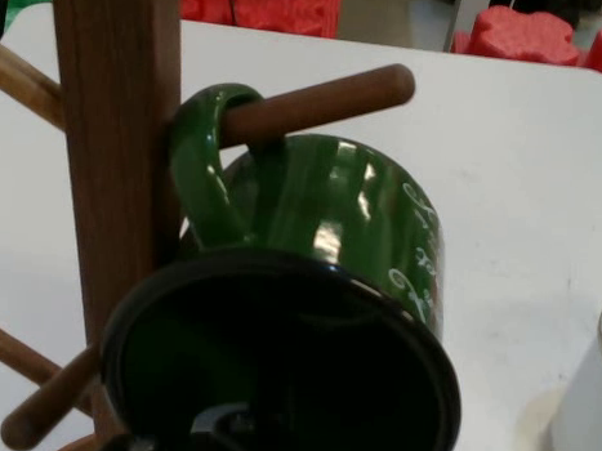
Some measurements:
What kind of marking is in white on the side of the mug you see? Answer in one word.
Writing

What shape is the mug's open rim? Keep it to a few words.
Round, like a circle

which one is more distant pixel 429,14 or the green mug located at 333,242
Pixel 429,14.

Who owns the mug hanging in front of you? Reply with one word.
Unknown

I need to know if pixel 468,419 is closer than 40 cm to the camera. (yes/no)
No.

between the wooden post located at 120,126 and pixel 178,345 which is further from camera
Pixel 178,345.

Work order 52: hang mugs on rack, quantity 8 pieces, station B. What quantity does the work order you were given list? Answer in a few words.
8 pieces

